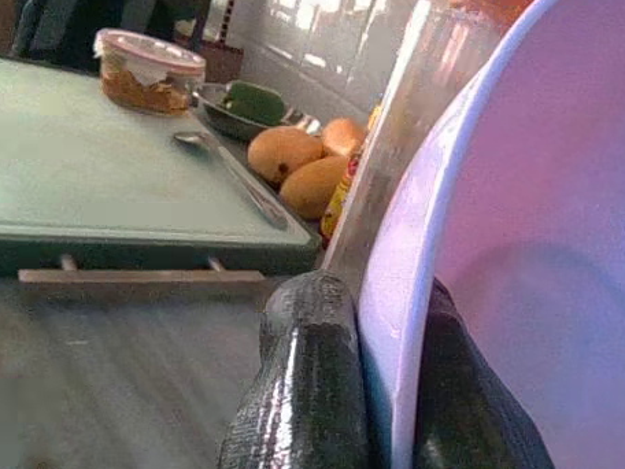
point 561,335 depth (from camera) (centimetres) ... 13.5
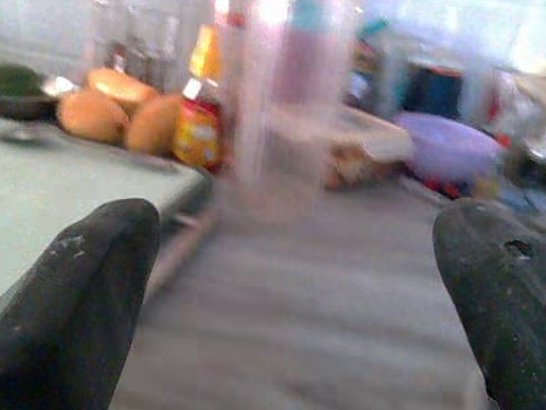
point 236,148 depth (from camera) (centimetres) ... 40.9
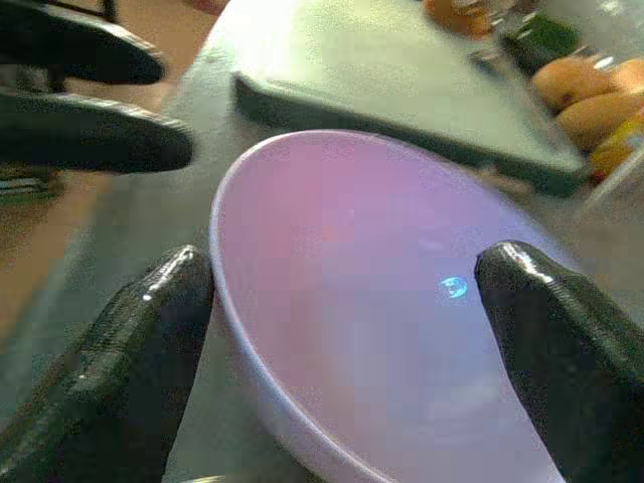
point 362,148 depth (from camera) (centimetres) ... 17.0
